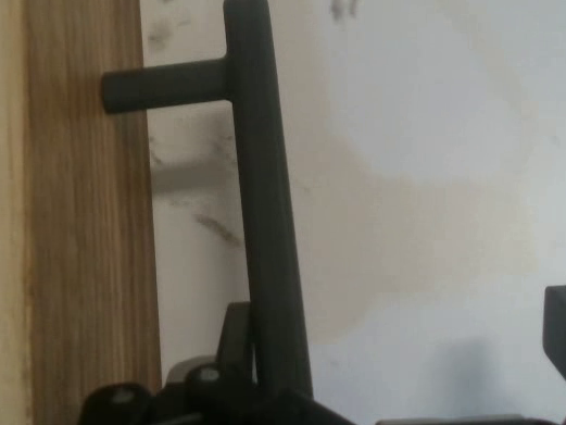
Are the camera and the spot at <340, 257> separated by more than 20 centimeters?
yes
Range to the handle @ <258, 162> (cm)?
about 19 centimeters
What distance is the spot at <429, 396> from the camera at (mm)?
about 240 millimeters
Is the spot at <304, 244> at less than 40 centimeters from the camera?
yes
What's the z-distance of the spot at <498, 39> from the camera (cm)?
about 27 centimeters
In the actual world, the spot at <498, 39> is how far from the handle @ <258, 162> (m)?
about 0.14 meters
